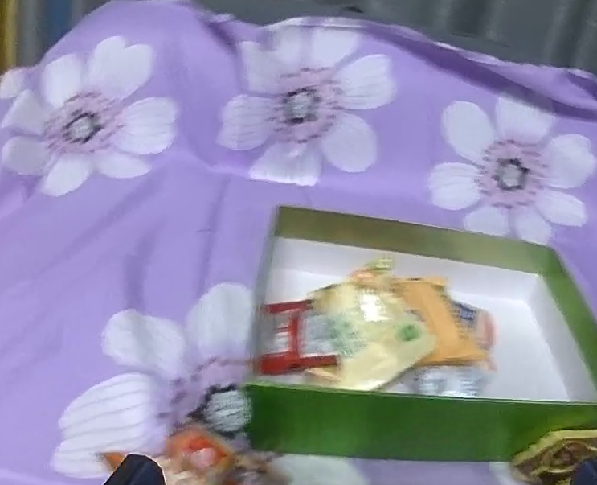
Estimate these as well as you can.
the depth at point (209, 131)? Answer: 25.1 in.
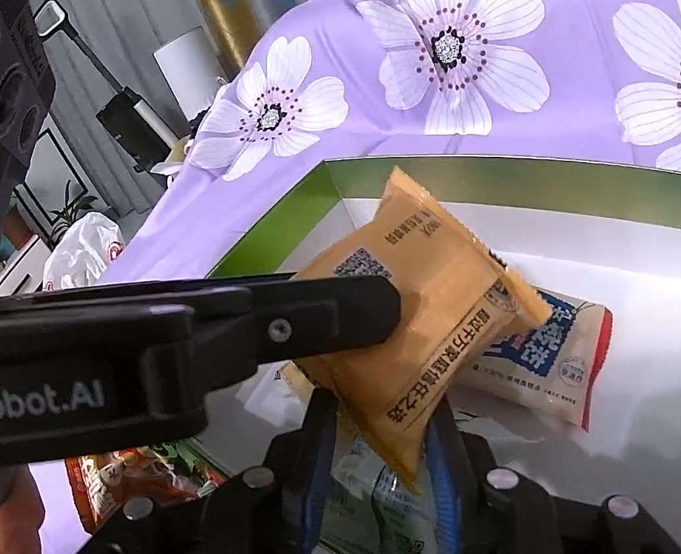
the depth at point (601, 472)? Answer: 5.1 in.
